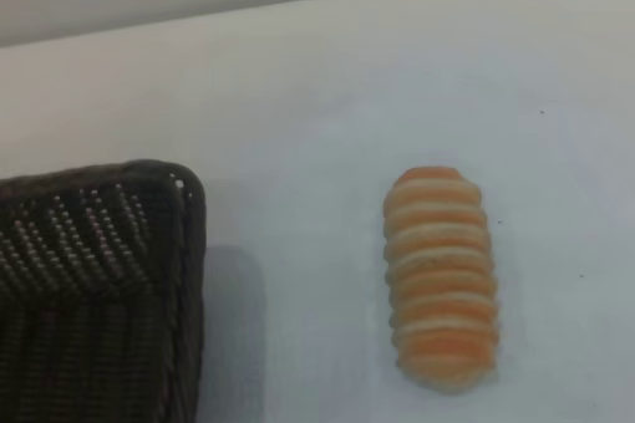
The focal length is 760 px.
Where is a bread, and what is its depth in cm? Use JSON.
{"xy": [440, 278], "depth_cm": 42.5}
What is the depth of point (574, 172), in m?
0.500
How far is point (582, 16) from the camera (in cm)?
57.5
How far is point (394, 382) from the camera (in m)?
0.440
